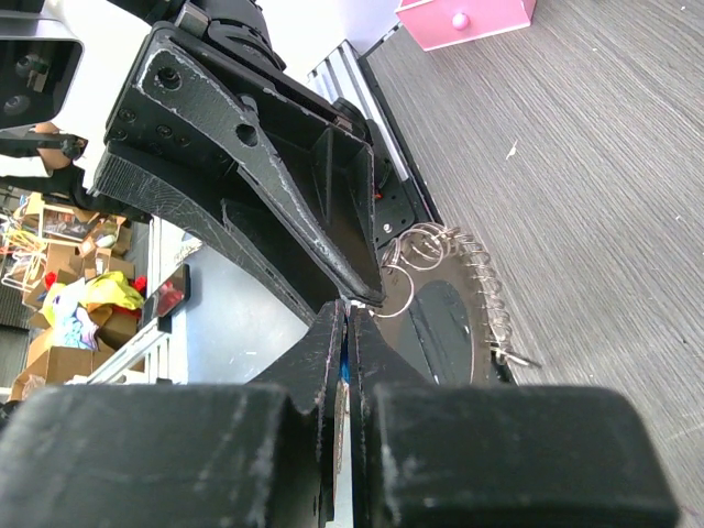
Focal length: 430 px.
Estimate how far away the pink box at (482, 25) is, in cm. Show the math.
Physical size ~ 15.3 cm
Edge pixels: (404, 25), (529, 25)
Size in the image = 529 - 404 = 125 px
Depth = focal length * physical size / size in the image = 430 * 15.3 / 125 = 52.6 cm
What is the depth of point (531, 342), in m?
0.377
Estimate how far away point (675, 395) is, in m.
0.303
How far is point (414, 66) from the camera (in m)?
0.594
